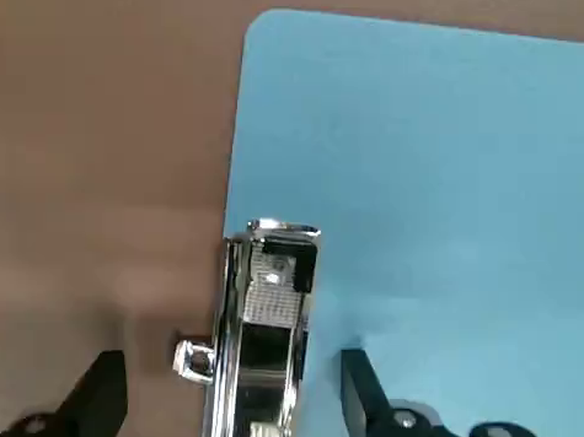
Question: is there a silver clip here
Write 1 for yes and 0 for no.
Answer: 1

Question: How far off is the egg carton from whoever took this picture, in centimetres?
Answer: I don't see an egg carton.

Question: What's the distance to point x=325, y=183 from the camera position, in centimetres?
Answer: 14.3 centimetres.

